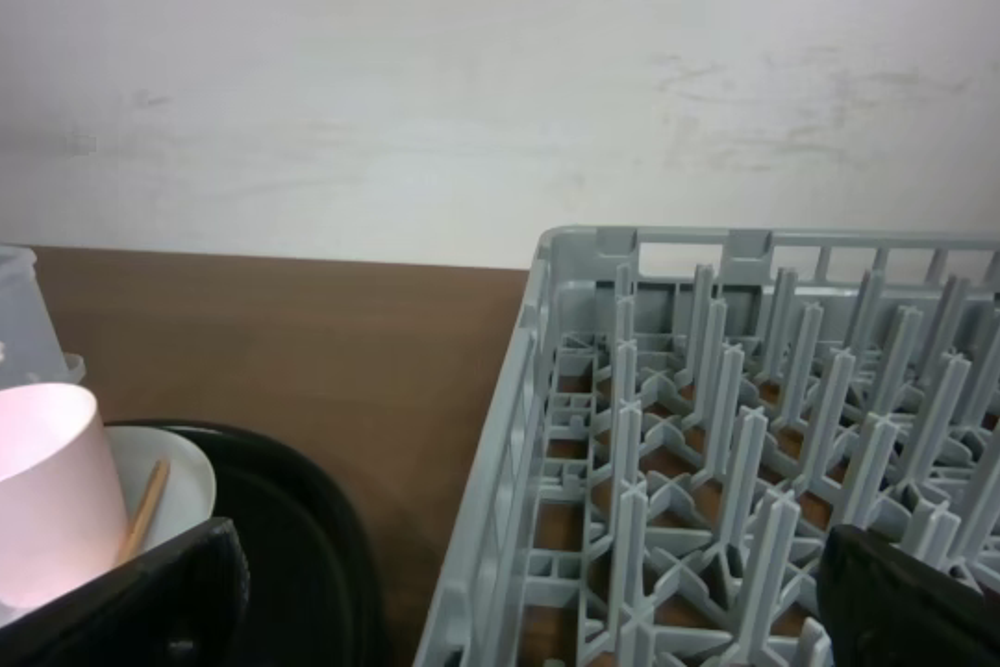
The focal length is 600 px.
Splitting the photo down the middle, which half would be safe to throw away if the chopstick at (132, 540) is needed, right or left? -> right
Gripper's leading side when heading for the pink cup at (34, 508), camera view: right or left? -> left
